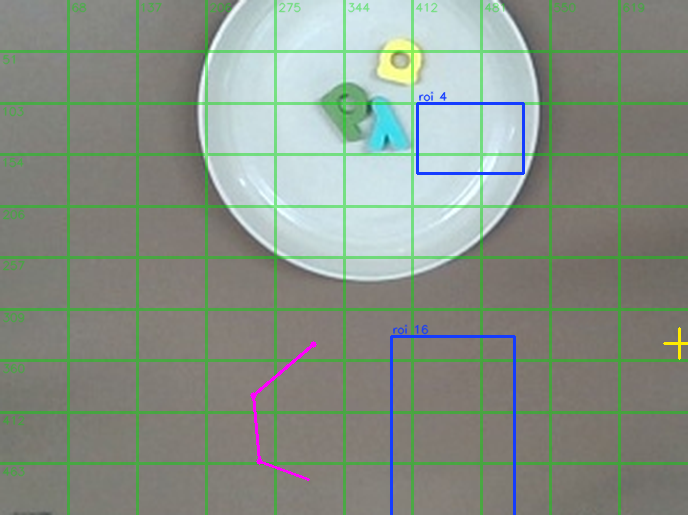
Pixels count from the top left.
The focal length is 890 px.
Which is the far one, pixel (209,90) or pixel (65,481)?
pixel (65,481)
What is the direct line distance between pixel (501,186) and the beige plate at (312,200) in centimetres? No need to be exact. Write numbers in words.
twelve centimetres
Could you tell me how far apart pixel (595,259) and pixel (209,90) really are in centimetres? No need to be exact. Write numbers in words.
twenty-six centimetres
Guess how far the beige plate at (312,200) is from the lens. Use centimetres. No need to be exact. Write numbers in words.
fifty-five centimetres
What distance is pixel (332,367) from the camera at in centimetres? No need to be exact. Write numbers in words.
fifty-nine centimetres
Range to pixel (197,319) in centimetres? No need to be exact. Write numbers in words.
fifty-eight centimetres
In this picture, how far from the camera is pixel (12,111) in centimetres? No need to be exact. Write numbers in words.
fifty-four centimetres
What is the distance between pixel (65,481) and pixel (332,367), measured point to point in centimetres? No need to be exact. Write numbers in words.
twenty centimetres
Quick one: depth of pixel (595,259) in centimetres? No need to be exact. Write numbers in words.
fifty-six centimetres
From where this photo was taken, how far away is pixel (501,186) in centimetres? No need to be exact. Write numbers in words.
fifty-three centimetres
